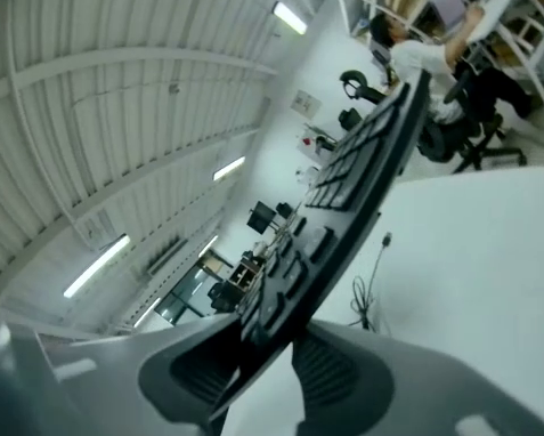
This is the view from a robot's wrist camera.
What is the depth separation between point (212, 184) and point (235, 209), the farther of the two (m)?
Approx. 1.38m

Point (298, 135) — depth (m)?
Approx. 3.70m

Measure how far point (138, 194) and point (235, 209) are from each other. (in m)
Approx. 3.78m

I'm trying to figure out how much farther back point (180, 183) is than point (114, 252). Any idea (m)?
Approx. 1.40m

What depth does the camera see point (138, 194) at (m)?
Approx. 2.30m

Kindly provide the distance between point (298, 135) and point (180, 183). (in m)
Approx. 2.69m

what depth is point (324, 126) at
(in m)
Approx. 3.52m

